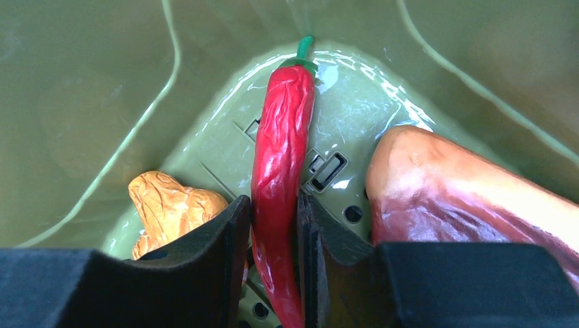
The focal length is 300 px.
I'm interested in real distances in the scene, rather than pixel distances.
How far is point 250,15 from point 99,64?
6.6cm

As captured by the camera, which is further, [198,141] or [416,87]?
[198,141]

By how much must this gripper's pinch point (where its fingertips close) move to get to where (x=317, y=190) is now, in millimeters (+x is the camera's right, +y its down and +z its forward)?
(24, -4, 15)

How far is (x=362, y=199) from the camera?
0.523 ft

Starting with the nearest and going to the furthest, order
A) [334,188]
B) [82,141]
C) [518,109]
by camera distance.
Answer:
1. [518,109]
2. [82,141]
3. [334,188]

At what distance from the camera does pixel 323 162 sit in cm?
16.4

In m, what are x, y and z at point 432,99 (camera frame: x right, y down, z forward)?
(0.068, -0.032, 0.140)

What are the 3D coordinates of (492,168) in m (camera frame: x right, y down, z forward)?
(0.084, 0.001, 0.122)

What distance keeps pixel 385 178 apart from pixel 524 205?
0.053m

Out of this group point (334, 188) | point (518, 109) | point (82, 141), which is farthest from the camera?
point (334, 188)

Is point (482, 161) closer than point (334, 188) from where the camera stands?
Yes

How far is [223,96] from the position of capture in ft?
0.561

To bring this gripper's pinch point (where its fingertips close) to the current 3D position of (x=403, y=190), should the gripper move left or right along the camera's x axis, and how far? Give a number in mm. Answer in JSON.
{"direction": "right", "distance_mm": 57}

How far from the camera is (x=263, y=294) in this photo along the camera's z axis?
172 mm

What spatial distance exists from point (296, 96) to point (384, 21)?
0.156 ft

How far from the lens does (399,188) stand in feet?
0.420

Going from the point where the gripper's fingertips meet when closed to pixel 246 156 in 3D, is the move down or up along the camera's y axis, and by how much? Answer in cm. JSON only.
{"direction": "up", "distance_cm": 2.3}

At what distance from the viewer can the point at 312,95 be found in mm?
144

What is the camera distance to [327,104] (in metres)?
0.163

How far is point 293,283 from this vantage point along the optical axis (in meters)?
0.145

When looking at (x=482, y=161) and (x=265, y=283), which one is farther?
(x=265, y=283)

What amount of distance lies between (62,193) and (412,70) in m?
0.173

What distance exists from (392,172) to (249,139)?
8.2 centimetres

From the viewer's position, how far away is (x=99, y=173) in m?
0.148

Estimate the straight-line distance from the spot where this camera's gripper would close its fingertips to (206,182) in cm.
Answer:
5.0

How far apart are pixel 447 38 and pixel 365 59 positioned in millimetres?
54

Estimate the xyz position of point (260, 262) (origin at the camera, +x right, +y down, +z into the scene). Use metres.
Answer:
(-0.014, 0.047, 0.145)
